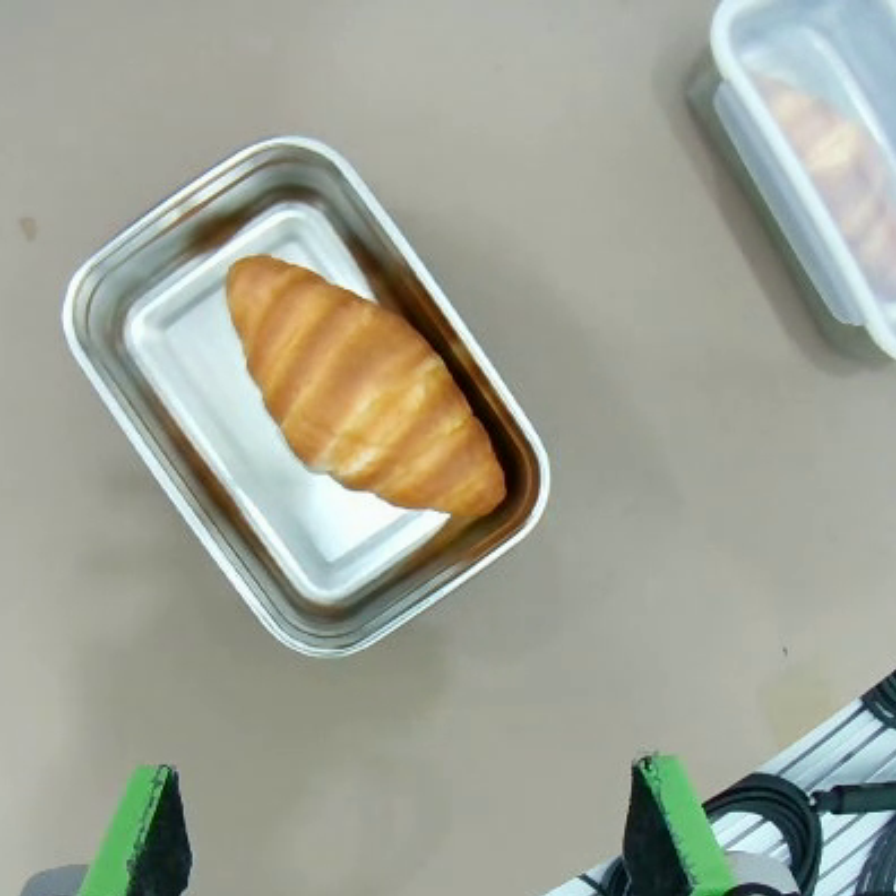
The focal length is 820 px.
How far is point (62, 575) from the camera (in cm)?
36.0
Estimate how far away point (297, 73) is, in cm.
33.3
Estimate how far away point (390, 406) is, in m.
0.312
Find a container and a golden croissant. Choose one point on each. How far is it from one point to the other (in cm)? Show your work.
Container: pixel (331, 564), depth ~ 36.4 cm
Golden croissant: pixel (367, 406), depth ~ 31.1 cm
Offset across the image ~ 6.4 cm
Depth offset = 36.4 - 31.1 = 5.3 cm
Distance = sqrt(offset across the image**2 + depth offset**2) = sqrt(6.4**2 + 5.3**2) = 8.3 cm
